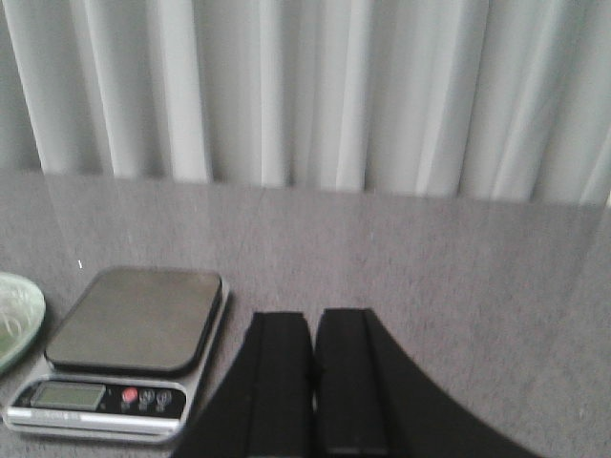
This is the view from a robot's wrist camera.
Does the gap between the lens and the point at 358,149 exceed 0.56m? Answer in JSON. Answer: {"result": true}
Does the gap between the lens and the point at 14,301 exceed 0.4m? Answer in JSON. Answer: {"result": true}
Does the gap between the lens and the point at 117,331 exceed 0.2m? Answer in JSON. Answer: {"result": true}
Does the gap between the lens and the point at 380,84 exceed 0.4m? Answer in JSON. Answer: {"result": true}
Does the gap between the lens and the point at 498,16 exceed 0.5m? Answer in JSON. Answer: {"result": true}
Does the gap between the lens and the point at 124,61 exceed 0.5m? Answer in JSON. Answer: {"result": true}
